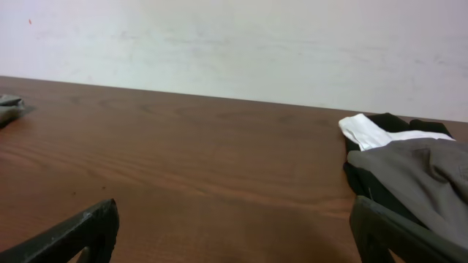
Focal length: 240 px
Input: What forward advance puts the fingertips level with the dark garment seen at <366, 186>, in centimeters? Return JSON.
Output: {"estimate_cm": 18.4}
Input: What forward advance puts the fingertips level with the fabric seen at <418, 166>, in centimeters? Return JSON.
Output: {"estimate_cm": 19.8}
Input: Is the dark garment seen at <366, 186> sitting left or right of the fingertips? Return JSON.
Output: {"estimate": "right"}
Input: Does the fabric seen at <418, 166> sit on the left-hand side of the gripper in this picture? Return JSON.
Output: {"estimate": false}
